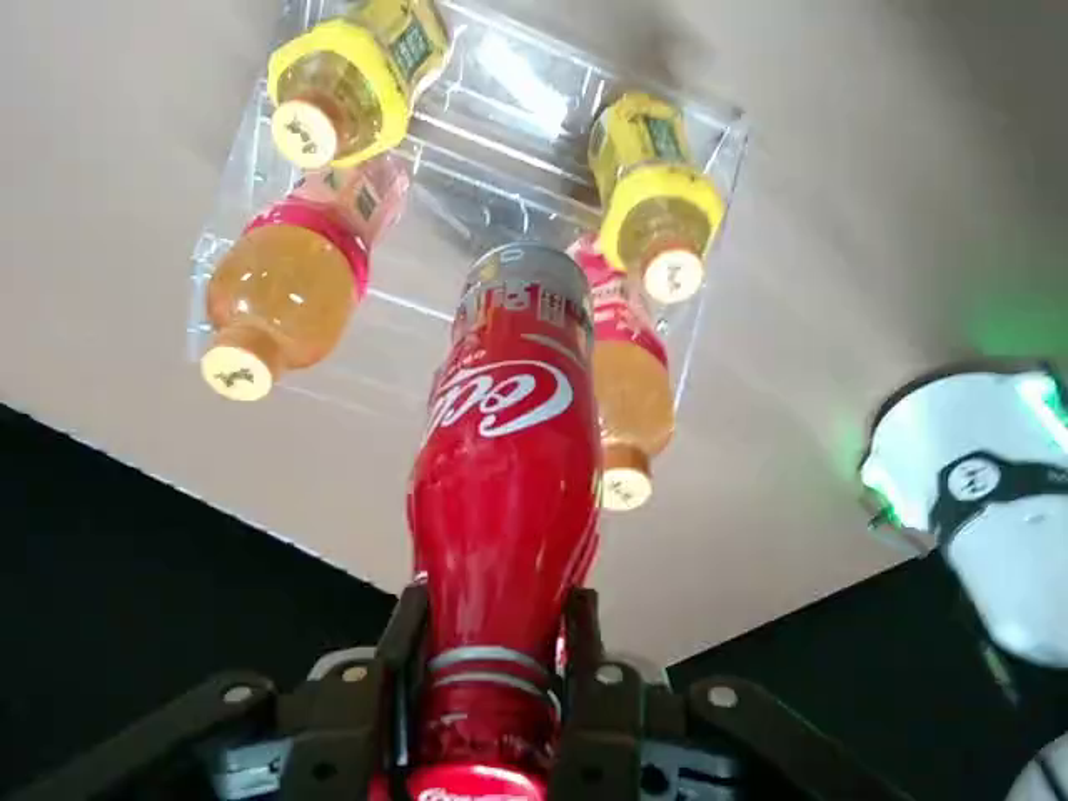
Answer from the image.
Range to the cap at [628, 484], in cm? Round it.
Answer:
30 cm
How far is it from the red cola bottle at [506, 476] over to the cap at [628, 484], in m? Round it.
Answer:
0.17 m
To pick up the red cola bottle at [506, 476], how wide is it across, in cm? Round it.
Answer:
4 cm
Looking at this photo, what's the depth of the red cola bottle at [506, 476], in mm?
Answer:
143 mm
